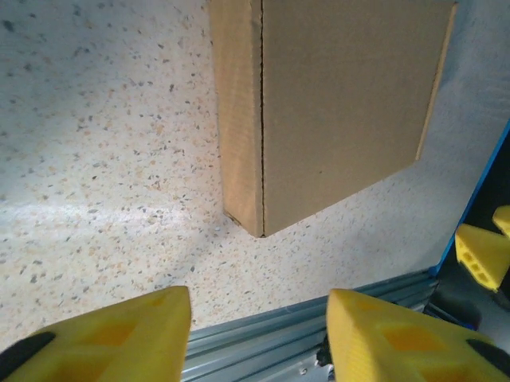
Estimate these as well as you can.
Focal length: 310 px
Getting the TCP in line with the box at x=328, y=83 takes 4.2 cm right and 4.5 cm up.
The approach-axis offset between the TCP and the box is 13.4 cm.
